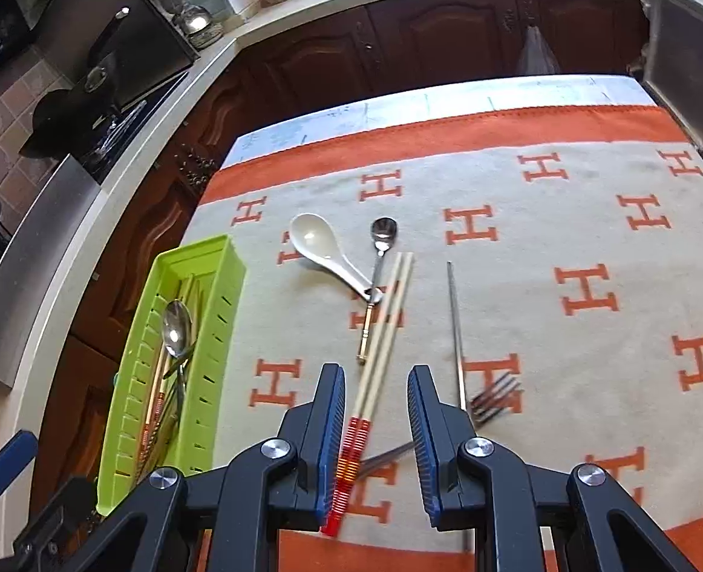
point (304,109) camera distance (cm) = 99.3
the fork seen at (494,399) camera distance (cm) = 23.9
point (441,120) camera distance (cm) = 42.8
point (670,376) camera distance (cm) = 19.0
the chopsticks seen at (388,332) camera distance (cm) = 29.6
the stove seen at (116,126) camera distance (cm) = 68.2
